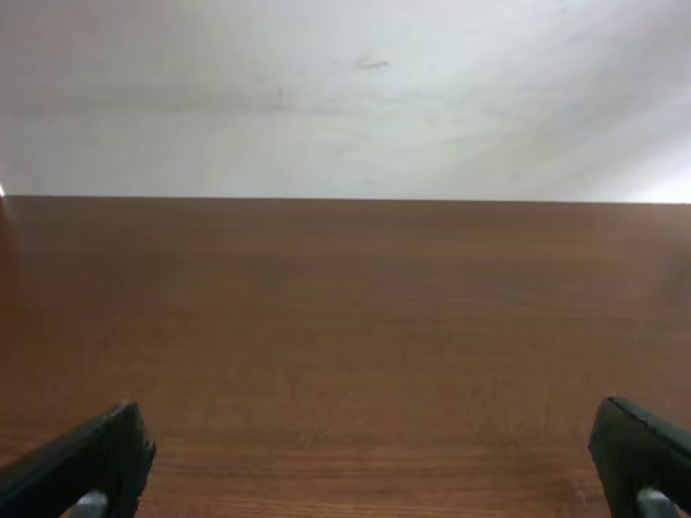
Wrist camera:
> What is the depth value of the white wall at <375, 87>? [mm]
558 millimetres.
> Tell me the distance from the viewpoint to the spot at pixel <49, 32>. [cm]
57.1 centimetres.
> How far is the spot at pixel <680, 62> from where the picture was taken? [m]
0.503 metres.
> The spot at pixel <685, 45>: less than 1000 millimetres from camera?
Yes.
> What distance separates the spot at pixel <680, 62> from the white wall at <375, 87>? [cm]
35.1 centimetres.
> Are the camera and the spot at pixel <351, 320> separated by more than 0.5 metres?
No.
